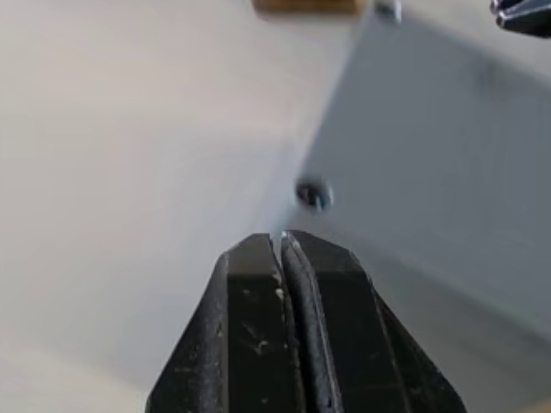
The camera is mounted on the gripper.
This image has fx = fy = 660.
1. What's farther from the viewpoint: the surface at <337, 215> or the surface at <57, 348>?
surface at <57, 348>
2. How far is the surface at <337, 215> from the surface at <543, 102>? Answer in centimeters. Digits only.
7.9
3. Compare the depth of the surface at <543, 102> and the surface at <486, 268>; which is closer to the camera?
surface at <486, 268>
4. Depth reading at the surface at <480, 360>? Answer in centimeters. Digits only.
13.7
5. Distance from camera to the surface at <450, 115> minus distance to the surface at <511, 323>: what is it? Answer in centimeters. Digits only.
3.2
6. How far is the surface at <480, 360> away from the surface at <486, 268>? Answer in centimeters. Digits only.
1.9
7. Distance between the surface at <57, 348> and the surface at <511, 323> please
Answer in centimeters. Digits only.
9.5
